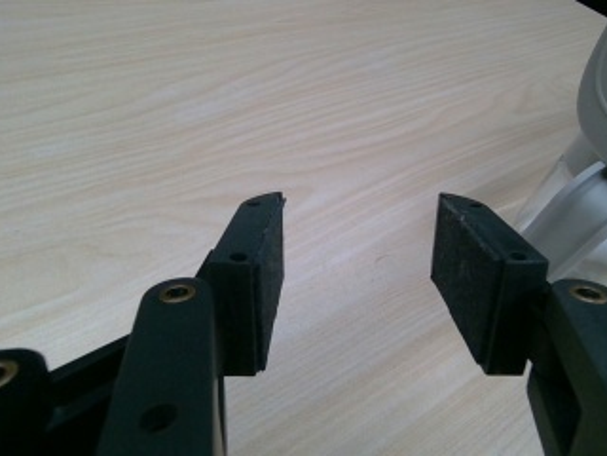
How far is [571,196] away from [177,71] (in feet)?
0.882

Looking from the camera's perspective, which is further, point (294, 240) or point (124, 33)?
point (124, 33)

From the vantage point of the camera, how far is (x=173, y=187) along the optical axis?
0.769 ft

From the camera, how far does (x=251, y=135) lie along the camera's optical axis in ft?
0.883

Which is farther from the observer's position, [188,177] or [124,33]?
[124,33]

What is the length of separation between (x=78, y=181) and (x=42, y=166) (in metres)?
0.024

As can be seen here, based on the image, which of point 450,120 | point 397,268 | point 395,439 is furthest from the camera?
point 450,120

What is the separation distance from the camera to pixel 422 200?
0.816 feet

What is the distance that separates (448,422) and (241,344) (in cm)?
12.4

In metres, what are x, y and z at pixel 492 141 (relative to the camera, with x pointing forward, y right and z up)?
(0.295, 0.140, 0.064)

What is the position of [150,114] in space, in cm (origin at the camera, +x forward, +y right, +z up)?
(27.1, -9.7, 7.2)

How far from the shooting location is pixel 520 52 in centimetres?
39.6

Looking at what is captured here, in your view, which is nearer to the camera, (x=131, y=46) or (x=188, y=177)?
(x=188, y=177)

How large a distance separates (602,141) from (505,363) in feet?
0.331

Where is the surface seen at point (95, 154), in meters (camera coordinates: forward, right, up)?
(0.244, -0.118, 0.042)

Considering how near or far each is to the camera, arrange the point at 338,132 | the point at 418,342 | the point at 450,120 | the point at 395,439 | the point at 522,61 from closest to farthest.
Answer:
1. the point at 395,439
2. the point at 418,342
3. the point at 338,132
4. the point at 450,120
5. the point at 522,61

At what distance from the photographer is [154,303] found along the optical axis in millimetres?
75

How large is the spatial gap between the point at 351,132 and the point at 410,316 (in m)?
0.140

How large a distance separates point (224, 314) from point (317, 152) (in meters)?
0.195

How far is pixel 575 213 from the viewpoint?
0.144m

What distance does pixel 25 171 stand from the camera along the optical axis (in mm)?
231

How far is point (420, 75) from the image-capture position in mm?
343

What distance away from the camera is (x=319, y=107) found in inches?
11.66
